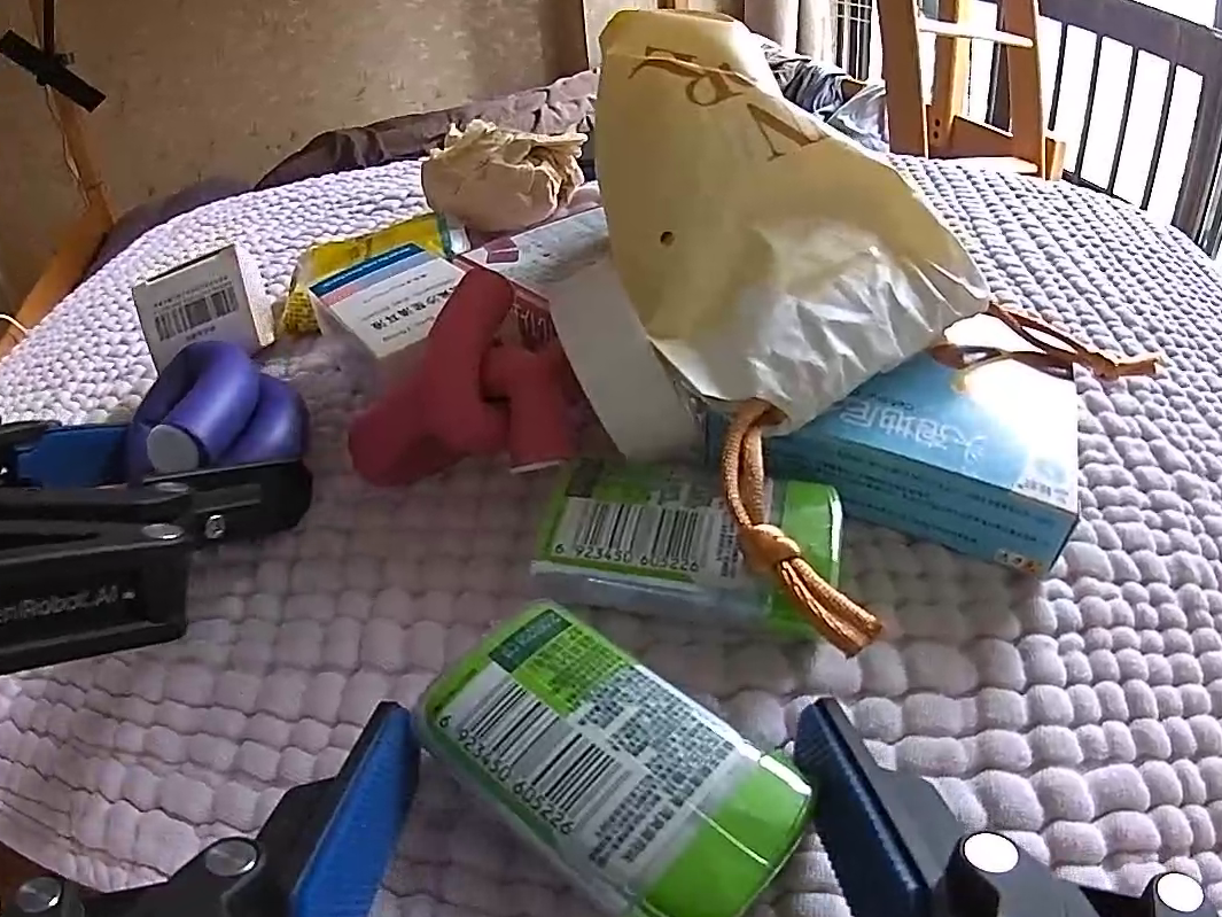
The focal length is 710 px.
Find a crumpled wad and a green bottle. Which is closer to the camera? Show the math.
Crumpled wad: pixel (503, 169), depth ≈ 25.5 cm
Green bottle: pixel (617, 778), depth ≈ 10.3 cm
Comparison: 10.3 < 25.5
Closer: green bottle
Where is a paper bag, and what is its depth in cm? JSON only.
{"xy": [748, 231], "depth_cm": 14.7}
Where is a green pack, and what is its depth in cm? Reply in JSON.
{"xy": [686, 535], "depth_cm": 14.4}
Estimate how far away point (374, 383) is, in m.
0.188
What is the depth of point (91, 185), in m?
1.517
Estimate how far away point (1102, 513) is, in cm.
16.0
